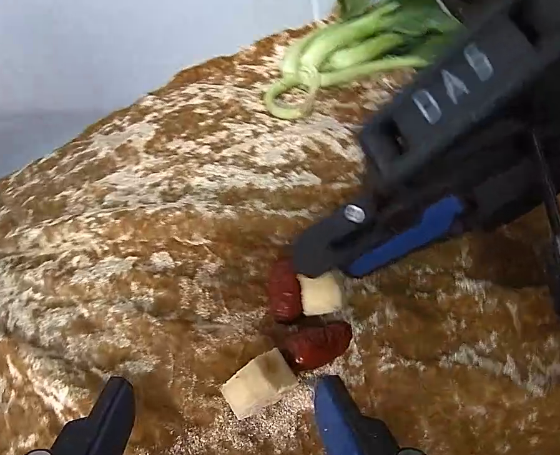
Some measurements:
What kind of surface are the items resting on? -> They are on a brown and cream mottled fabric that looks plush.
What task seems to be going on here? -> Picking up or arranging small food pieces
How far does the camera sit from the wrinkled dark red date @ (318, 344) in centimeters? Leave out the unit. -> 14.5
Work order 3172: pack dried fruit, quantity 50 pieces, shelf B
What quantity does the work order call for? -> 50 pieces
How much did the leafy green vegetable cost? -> I can't tell its price from the photo.
